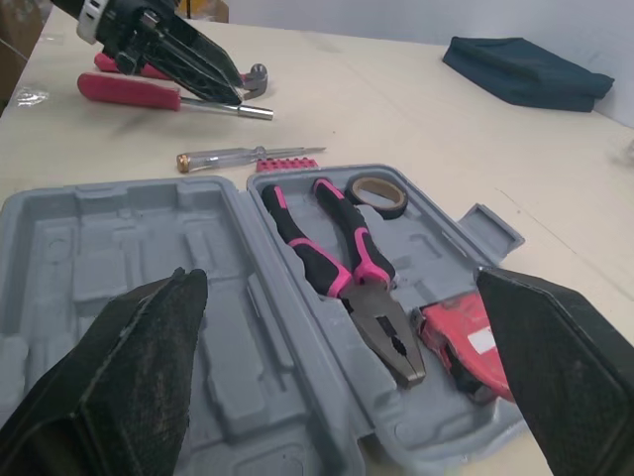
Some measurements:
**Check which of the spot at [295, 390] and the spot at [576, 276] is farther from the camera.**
the spot at [576, 276]

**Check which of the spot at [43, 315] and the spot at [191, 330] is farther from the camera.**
the spot at [43, 315]

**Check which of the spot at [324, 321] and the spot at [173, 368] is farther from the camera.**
the spot at [324, 321]

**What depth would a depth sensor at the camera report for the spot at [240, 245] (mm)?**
about 216 millimeters

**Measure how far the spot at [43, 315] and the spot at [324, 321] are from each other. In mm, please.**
about 126 millimeters

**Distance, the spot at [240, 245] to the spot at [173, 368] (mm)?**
about 143 millimeters

